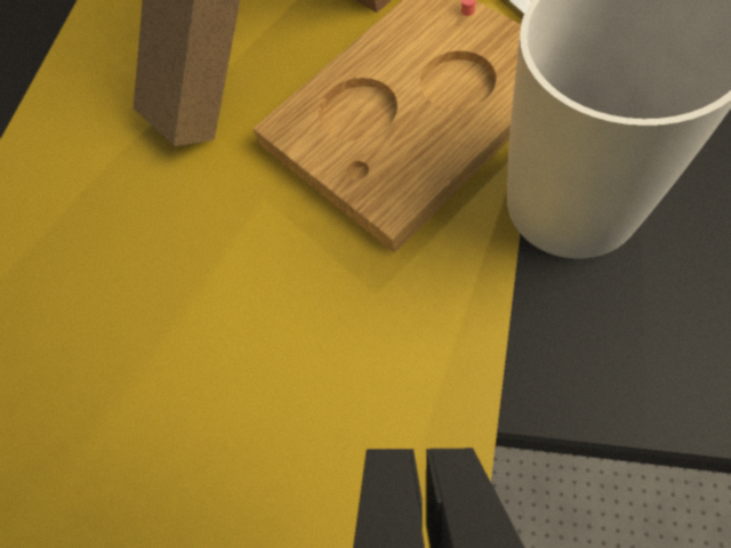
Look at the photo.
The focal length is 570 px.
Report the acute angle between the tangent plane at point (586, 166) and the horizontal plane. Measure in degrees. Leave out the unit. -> 88
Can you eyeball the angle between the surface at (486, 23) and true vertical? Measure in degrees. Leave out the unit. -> 90
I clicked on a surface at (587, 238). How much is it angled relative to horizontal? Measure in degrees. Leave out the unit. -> 86
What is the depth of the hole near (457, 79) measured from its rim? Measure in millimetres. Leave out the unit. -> 6
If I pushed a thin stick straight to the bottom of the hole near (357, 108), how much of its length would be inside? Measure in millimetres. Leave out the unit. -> 7
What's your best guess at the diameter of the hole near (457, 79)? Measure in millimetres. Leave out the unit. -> 39
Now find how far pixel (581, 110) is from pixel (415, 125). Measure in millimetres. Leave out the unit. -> 125
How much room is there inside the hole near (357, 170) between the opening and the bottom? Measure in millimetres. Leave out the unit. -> 5
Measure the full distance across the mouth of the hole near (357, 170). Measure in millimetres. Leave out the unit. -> 11
